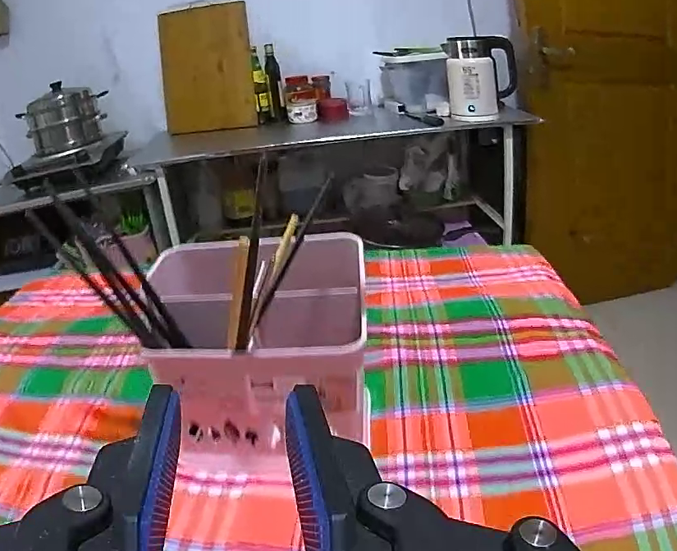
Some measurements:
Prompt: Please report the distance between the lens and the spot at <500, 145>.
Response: 1.52 m

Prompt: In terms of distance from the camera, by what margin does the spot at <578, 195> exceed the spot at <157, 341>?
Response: 1.27 m

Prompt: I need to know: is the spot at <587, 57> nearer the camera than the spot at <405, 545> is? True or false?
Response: False

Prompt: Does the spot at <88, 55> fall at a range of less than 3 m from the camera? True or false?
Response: True

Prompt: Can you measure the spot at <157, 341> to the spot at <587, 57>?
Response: 1.63 m

